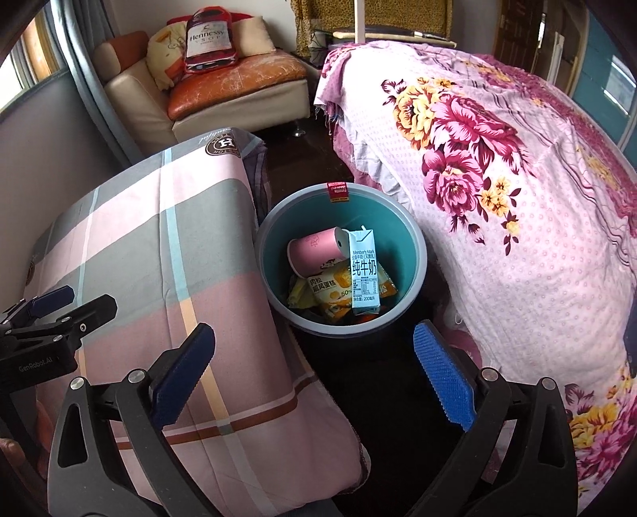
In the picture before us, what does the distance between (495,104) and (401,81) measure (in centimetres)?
20.0

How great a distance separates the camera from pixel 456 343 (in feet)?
1.418

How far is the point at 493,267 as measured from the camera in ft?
0.876

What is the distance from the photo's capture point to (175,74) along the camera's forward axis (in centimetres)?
84.6

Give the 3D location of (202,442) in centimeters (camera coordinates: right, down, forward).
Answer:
(-10.6, 17.6, 16.3)

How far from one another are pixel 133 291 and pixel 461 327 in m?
0.520

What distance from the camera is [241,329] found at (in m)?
0.220

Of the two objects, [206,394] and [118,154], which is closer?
[206,394]

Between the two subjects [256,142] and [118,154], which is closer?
[256,142]

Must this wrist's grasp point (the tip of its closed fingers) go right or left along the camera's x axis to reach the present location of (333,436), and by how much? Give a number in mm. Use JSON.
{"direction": "right", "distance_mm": 22}

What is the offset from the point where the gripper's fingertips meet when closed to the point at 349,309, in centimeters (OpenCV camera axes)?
(5.2, 4.4, 23.6)

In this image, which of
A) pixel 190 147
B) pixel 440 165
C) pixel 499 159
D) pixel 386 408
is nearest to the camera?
pixel 499 159

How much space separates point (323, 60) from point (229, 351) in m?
1.575

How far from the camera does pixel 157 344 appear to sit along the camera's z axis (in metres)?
0.214

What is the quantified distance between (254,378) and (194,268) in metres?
0.142

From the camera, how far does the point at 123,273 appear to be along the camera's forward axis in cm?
26.3

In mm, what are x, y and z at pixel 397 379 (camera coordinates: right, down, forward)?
(190, 281, 486)

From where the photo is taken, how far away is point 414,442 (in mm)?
399

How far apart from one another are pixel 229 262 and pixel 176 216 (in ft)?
0.413

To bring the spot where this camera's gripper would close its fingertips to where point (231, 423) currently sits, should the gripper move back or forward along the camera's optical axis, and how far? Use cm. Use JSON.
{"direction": "forward", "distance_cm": 4.5}

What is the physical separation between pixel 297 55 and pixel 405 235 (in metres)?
1.514

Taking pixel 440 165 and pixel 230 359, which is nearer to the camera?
pixel 230 359

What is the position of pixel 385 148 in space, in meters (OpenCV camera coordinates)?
(0.144, -0.219, 0.448)

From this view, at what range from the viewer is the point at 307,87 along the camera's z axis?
3.348ft

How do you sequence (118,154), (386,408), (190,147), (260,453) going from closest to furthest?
(260,453), (190,147), (386,408), (118,154)

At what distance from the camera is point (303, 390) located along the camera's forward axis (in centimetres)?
28.7

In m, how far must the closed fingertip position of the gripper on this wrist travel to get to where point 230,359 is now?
0.126
